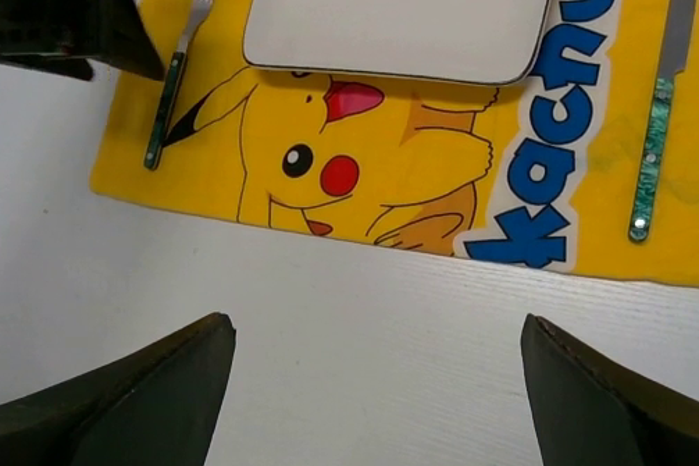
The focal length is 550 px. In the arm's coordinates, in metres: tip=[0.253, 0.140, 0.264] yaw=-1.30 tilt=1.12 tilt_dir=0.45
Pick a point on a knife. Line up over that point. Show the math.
Knife: pixel (681, 11)
Going straight down, the gripper lands at: (512, 360)
Gap right in the picture ≈ 0.127 m
Gap up in the picture ≈ 0.241 m
Picture right, in the arm's axes = (cos(yaw), sin(yaw)) = (cos(-1.30), sin(-1.30)) = (0.267, -0.964)
Picture up, in the arm's axes = (-sin(yaw), cos(yaw)) = (0.964, 0.267)
Move = gap right · picture right + gap up · picture up = 0.127 · (0.267, -0.964) + 0.241 · (0.964, 0.267) = (0.266, -0.058) m
Target = tip + move = (0.253, 0.140) + (0.266, -0.058) = (0.519, 0.082) m
Length of the move = √(0.266² + (-0.058)²) = 0.272 m
Lined up to begin with (within 0.02 m)? 0.272 ≥ 0.02, so no
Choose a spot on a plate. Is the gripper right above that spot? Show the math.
Plate: pixel (443, 2)
Going straight down, the gripper lands at: (512, 360)
Gap right in the picture ≈ -0.040 m
Gap up in the picture ≈ 0.275 m
Picture right, in the arm's axes = (cos(yaw), sin(yaw)) = (cos(-1.30), sin(-1.30)) = (0.267, -0.964)
Picture up, in the arm's axes = (-sin(yaw), cos(yaw)) = (0.964, 0.267)
Move = gap right · picture right + gap up · picture up = -0.040 · (0.267, -0.964) + 0.275 · (0.964, 0.267) = (0.254, 0.112) m
Target = tip + move = (0.253, 0.140) + (0.254, 0.112) = (0.507, 0.252) m
Length of the move = √(0.254² + 0.112²) = 0.278 m
Lined up (within 0.02 m)? 0.278 ≥ 0.02, so no
